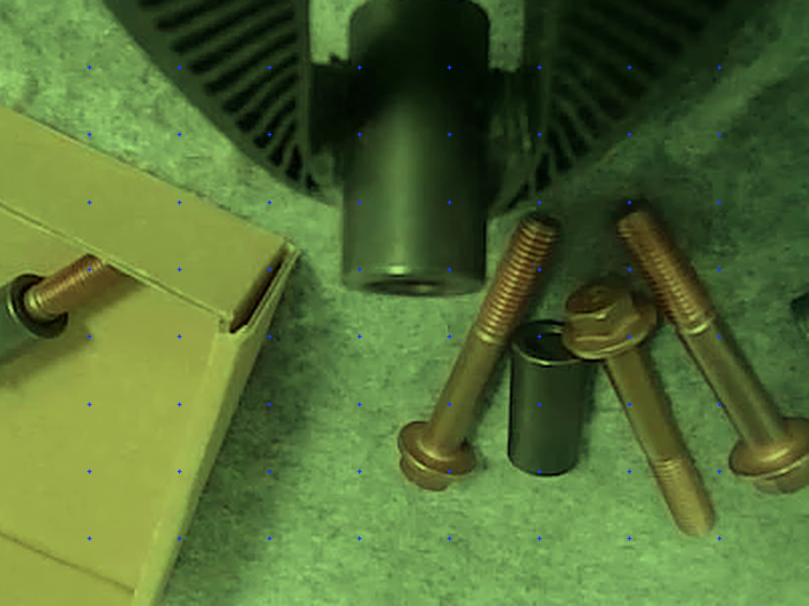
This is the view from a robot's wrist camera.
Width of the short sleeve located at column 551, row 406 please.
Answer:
About 0.8 inches
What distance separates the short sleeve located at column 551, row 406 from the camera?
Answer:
About 7.9 inches
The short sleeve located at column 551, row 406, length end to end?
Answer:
About 1.4 inches
